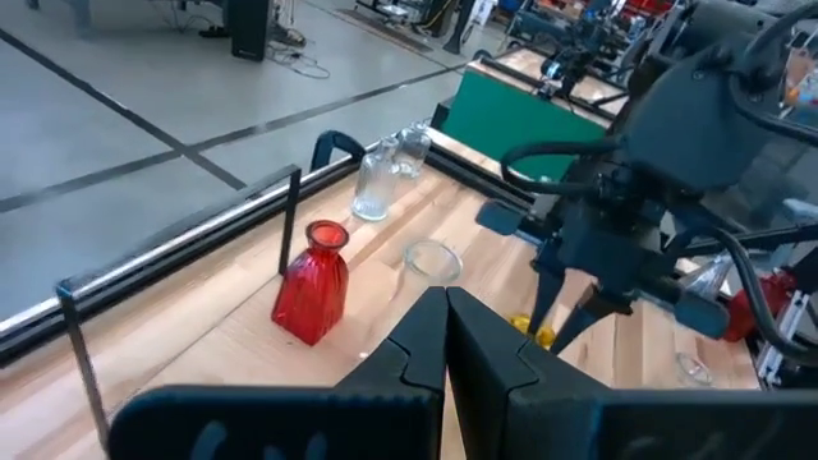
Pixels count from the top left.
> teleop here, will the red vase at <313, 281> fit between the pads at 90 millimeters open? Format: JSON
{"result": true}
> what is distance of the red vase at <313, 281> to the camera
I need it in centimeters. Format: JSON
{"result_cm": 36.4}
